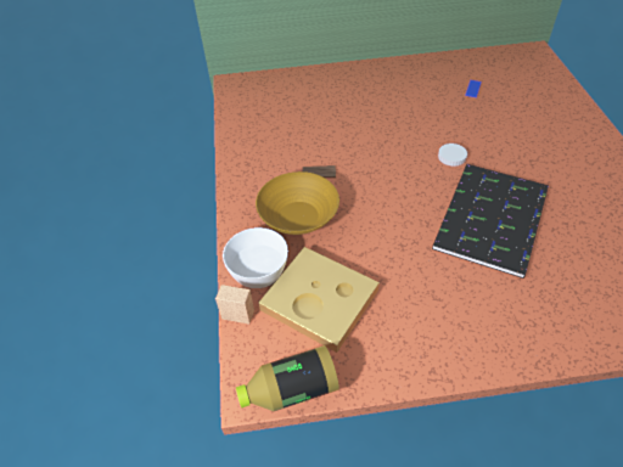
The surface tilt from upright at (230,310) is 0 degrees.
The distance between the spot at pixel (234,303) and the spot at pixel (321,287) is 6 inches.
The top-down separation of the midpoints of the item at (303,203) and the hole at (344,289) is 8 inches.
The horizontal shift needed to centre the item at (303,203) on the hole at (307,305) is 9 inches.
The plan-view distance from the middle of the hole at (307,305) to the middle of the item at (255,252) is 5 inches.
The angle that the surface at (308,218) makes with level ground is 1 degree.
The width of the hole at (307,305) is 2 inches.
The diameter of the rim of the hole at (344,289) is 1 inch.
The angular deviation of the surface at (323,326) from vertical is 90 degrees.
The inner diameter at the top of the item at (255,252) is 4 inches.
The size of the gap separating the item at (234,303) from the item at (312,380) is 4 inches.
